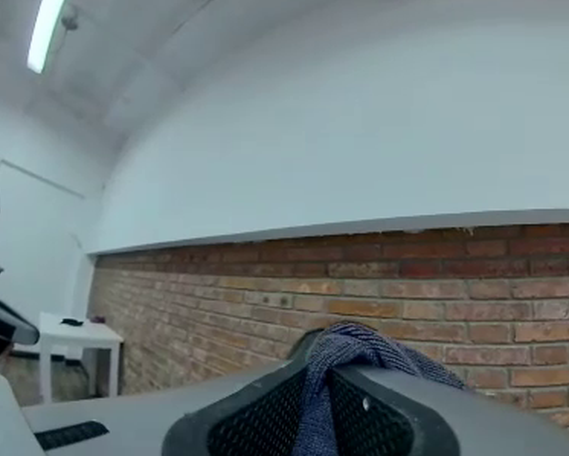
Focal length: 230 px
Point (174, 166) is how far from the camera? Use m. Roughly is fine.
1.44 m
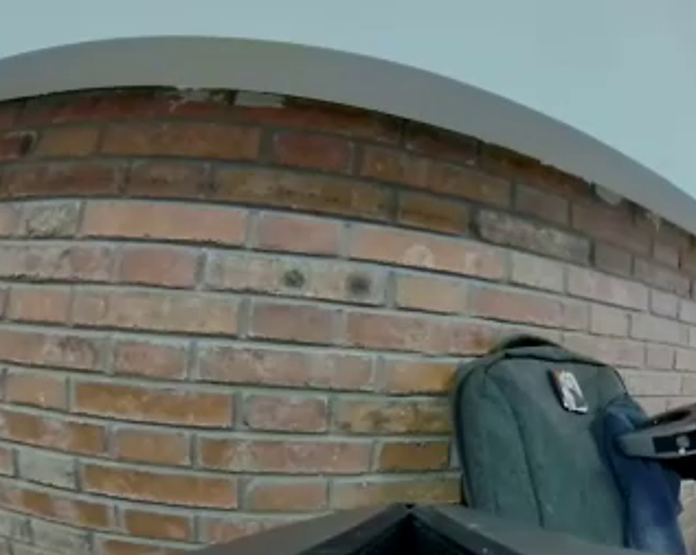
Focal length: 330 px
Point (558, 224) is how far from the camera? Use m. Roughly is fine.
0.49 m
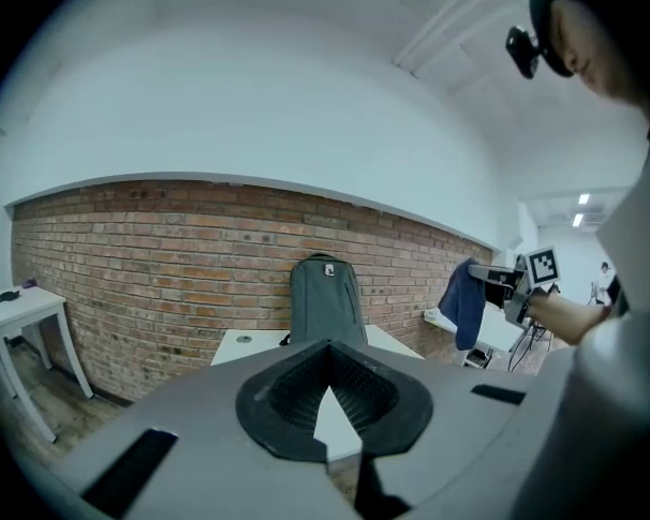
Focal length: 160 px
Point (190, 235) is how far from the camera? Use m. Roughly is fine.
0.60 m
